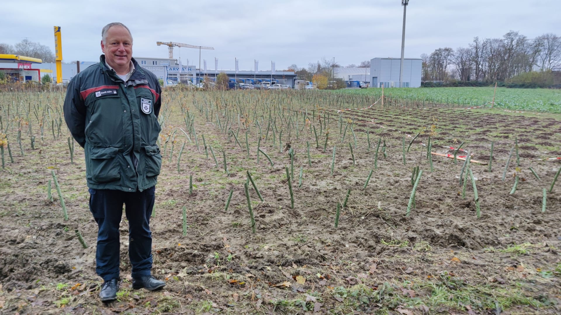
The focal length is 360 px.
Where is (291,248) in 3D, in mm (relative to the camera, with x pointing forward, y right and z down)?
(2717, 85, 689)

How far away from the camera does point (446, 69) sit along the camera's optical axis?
55.9 m

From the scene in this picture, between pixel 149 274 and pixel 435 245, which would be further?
pixel 435 245

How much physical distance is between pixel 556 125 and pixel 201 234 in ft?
33.1

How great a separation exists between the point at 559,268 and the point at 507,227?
30.6 inches

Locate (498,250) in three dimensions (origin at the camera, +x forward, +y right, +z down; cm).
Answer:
(271, 164, 70)

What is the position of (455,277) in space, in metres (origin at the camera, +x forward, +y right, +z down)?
(2.30, 1.11, 0.77)

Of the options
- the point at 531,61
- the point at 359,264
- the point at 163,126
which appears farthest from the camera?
the point at 531,61

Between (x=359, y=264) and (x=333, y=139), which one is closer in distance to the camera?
(x=359, y=264)

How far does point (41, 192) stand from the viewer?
3.75 metres

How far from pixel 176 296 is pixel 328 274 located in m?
0.96

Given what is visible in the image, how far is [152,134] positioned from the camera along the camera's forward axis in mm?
2066

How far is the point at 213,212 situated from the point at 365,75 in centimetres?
5983

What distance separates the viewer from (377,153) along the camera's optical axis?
5402 mm

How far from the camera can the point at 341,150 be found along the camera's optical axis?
245 inches

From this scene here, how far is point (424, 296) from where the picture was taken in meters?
2.13

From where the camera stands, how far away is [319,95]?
17.8 m

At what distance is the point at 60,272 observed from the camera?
233 centimetres

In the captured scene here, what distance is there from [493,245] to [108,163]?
2.81 m

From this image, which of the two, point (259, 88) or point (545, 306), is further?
point (259, 88)

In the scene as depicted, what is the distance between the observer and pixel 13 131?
7.14 m

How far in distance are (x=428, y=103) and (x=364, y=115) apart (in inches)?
237

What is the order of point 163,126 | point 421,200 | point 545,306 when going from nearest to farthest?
1. point 545,306
2. point 421,200
3. point 163,126
